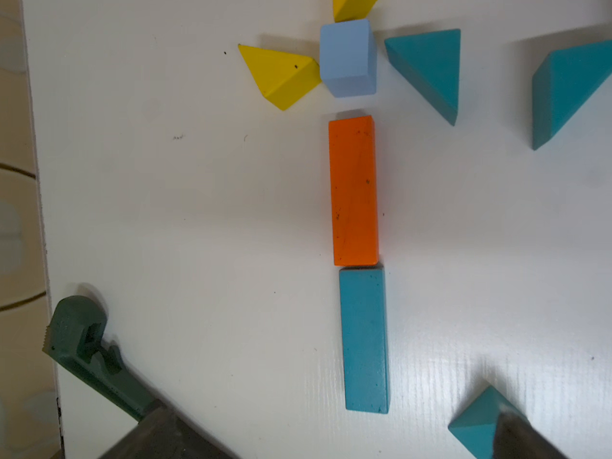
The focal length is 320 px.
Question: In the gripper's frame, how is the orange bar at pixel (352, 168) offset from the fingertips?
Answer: right: 12 millimeters / up: 35 millimeters / forward: 144 millimeters

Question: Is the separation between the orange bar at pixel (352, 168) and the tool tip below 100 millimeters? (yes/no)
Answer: no

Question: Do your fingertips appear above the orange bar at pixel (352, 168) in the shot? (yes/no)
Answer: no

